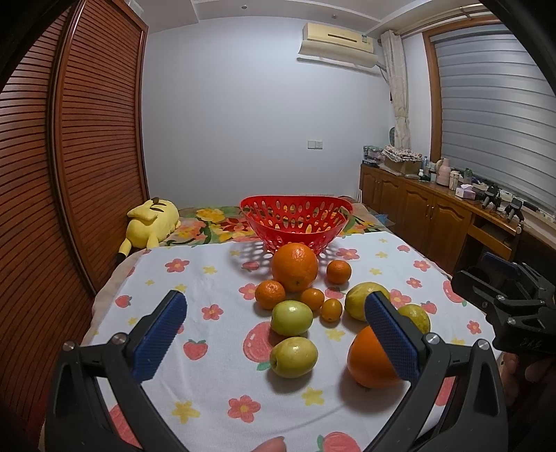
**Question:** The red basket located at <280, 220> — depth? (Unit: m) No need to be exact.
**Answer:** Approximately 0.56 m.

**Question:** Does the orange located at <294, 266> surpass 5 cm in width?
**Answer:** Yes.

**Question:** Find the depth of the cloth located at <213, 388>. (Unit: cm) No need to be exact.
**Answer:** Approximately 19 cm.

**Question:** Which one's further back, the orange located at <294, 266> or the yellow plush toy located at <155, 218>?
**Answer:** The yellow plush toy.

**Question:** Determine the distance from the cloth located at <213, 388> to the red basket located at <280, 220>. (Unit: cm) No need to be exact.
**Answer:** Approximately 43 cm.

